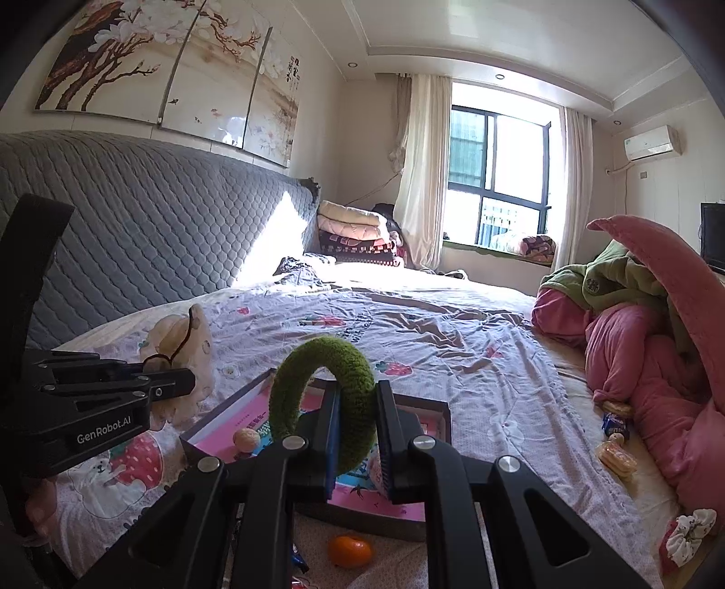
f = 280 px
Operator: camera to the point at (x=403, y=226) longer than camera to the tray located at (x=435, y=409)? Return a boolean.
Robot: true
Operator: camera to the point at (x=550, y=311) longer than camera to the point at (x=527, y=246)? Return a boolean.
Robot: false
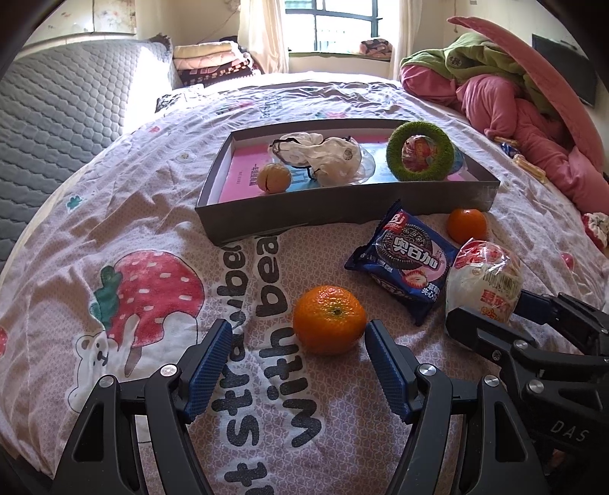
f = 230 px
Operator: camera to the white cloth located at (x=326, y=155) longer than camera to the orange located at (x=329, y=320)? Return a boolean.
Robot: true
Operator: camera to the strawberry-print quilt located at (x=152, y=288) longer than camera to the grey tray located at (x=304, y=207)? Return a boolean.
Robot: false
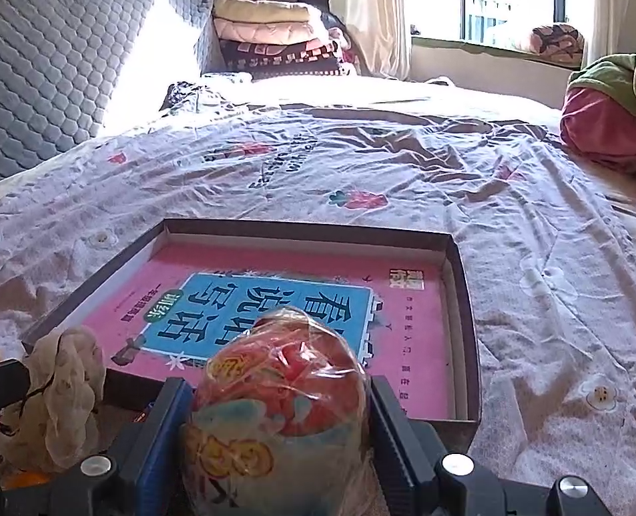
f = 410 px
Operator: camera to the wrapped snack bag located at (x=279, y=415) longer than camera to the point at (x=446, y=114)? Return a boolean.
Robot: false
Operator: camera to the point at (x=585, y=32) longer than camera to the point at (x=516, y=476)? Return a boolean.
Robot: true
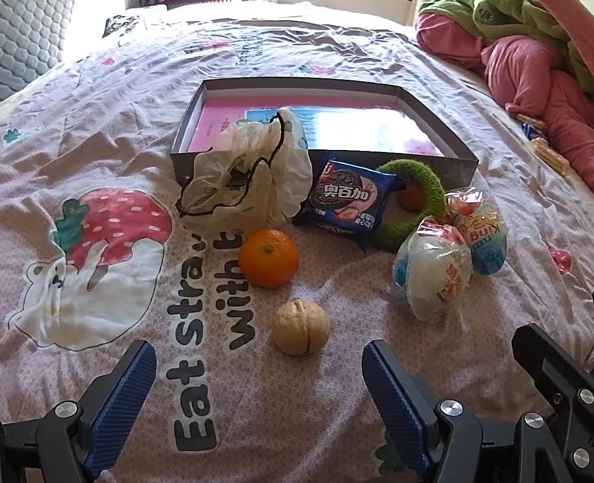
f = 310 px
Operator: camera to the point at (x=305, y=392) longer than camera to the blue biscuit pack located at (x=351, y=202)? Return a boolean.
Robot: false
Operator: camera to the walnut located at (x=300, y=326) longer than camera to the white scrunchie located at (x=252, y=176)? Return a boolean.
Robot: false
